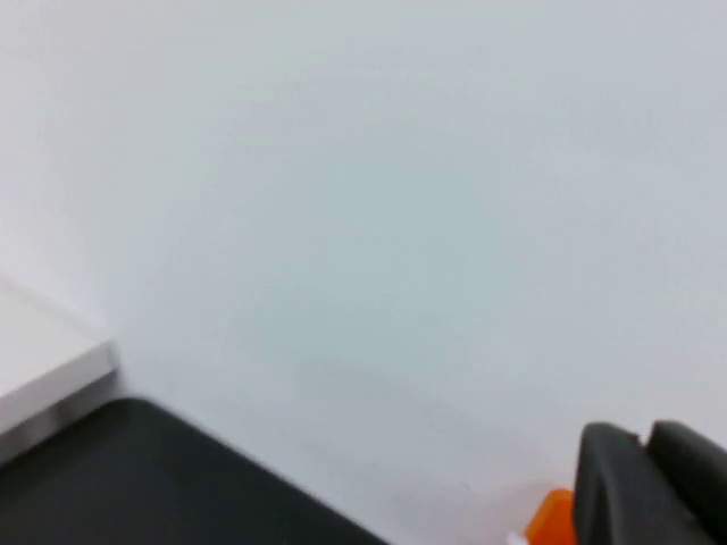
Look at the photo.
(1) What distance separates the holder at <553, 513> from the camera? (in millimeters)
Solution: 367
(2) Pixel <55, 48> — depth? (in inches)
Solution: 18.1
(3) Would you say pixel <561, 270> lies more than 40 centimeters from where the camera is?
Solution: no
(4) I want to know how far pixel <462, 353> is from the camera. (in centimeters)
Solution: 36.4
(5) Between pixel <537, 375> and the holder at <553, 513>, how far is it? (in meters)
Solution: 0.082
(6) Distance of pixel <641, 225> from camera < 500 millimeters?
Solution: yes
